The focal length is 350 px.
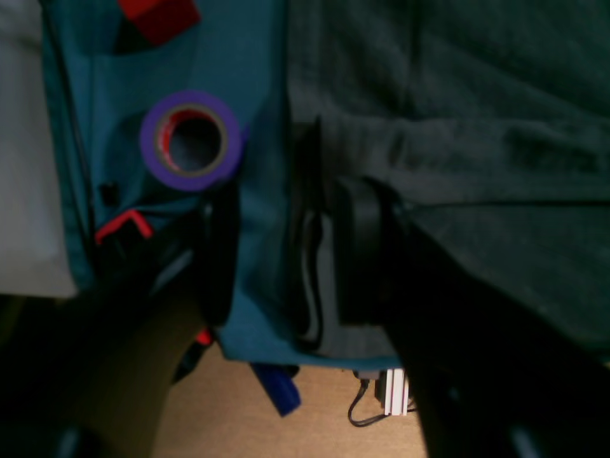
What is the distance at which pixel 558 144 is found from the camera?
194mm

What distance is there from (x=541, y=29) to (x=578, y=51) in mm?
25

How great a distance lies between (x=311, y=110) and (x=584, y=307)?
0.183 m

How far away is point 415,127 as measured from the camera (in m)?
0.191

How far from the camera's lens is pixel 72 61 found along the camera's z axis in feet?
0.637

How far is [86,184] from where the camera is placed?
190 millimetres

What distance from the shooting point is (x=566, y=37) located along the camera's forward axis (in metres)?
0.201

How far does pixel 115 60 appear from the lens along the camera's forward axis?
19.4cm

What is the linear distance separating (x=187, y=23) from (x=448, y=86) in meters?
0.151

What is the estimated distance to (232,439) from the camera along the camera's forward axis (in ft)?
3.223

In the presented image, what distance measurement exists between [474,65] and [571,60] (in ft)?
0.184

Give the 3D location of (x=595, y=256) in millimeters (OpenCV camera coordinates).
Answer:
(160, 15, 192)

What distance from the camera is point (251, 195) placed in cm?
19.3

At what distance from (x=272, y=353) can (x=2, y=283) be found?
0.564ft

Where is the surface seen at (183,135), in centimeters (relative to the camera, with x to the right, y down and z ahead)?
(-6.7, -5.2, 19.0)

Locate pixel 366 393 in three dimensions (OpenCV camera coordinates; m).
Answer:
(0.174, 0.468, 0.980)

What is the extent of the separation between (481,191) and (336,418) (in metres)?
0.973

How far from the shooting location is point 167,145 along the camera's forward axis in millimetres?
186
